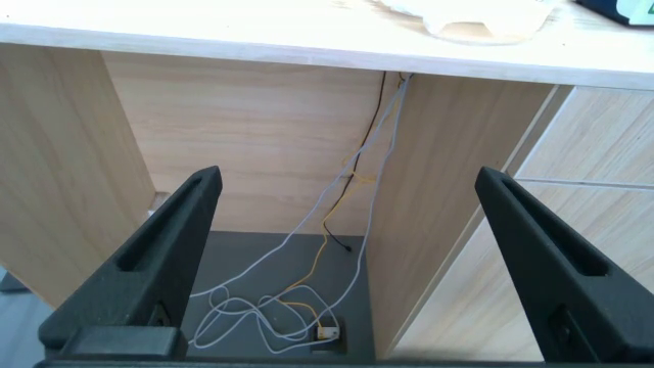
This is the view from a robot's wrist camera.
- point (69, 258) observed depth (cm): 74
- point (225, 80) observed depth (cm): 87
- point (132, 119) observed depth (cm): 96
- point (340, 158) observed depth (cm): 105
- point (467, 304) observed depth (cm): 69
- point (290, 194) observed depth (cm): 117
